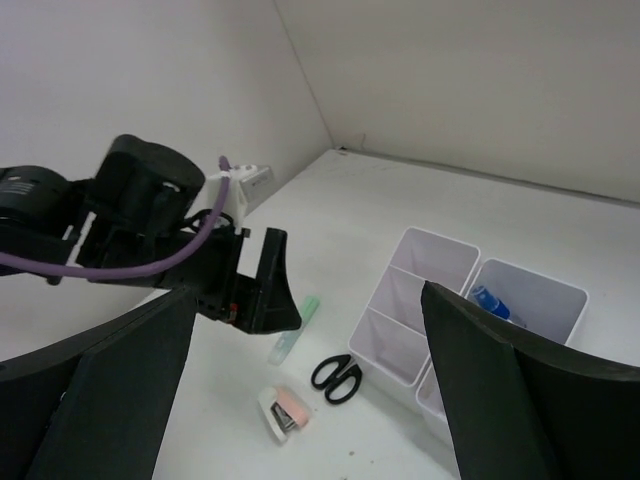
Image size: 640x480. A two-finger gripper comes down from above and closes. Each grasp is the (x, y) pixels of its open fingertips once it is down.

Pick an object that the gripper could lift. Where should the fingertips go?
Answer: [[264, 428], [304, 397]]

